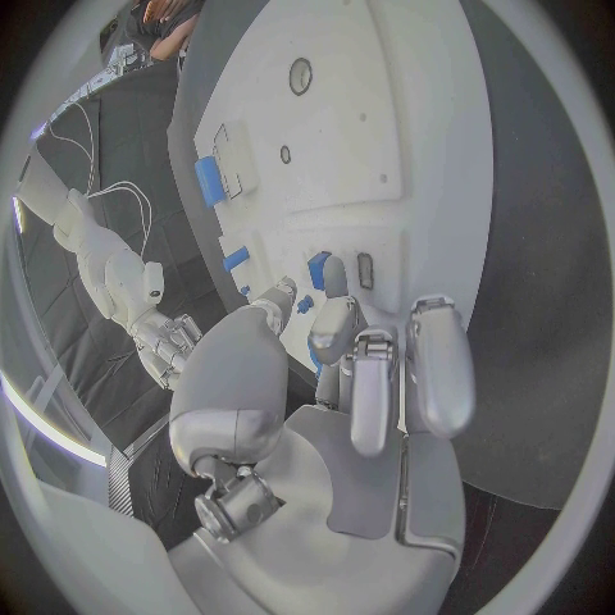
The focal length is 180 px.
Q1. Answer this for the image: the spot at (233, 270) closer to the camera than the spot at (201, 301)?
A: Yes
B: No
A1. A

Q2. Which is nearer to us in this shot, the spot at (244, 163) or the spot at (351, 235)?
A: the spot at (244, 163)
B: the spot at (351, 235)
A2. B

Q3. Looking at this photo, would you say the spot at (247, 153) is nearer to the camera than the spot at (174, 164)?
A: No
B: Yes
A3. B

